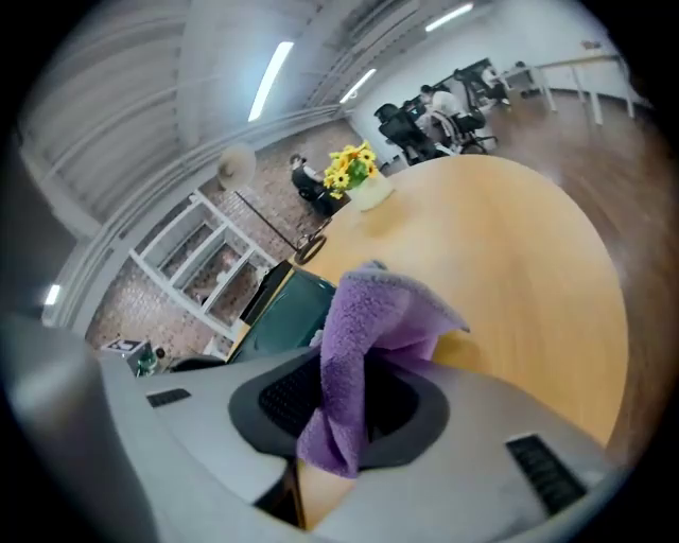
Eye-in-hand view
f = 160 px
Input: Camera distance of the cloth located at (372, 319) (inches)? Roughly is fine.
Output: around 3 in
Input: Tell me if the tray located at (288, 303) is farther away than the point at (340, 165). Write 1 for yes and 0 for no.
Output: 0
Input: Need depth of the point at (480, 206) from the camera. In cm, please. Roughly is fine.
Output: around 16 cm
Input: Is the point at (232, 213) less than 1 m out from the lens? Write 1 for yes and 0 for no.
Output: 0
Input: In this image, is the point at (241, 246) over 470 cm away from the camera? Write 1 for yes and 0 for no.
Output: 0
